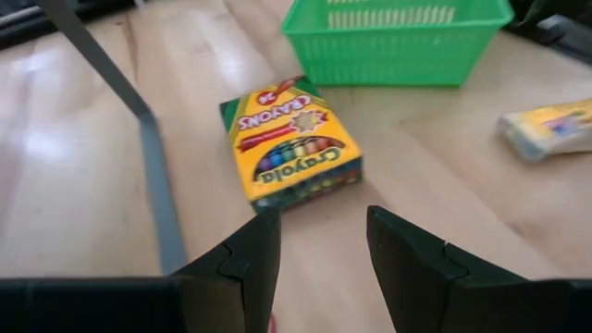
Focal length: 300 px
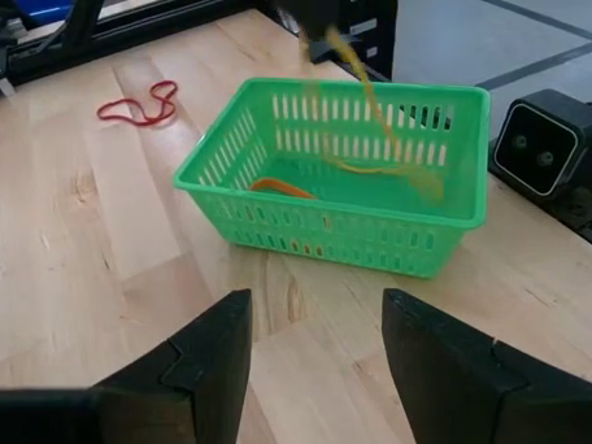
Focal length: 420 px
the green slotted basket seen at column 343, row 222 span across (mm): 153
